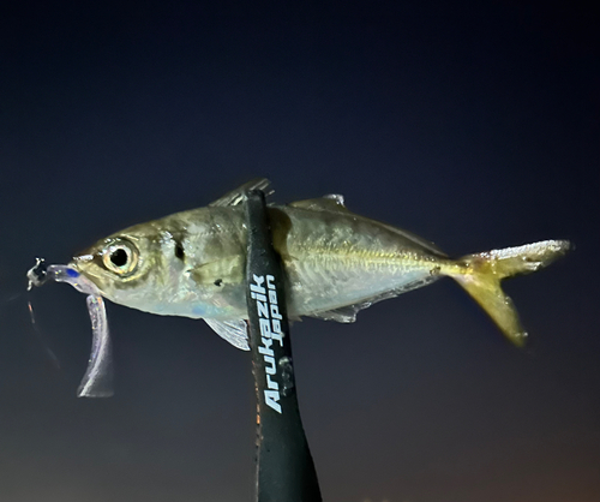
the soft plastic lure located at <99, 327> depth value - 23.2 centimeters
